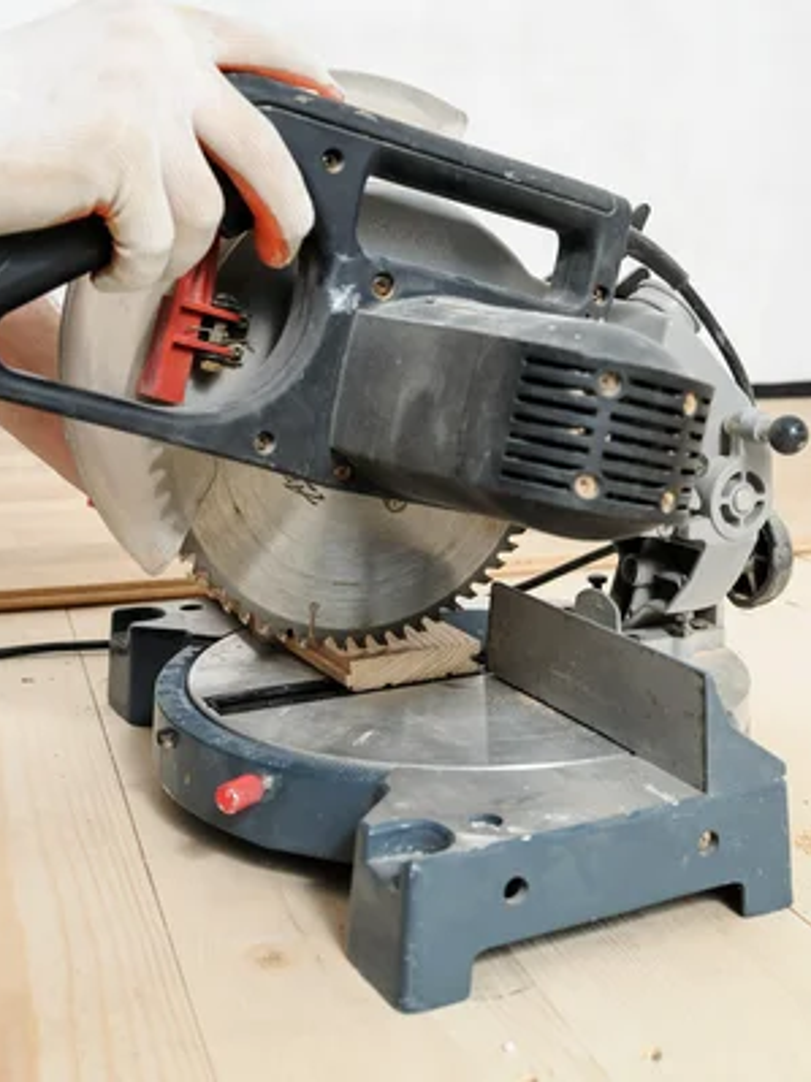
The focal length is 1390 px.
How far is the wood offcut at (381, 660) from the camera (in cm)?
106.2
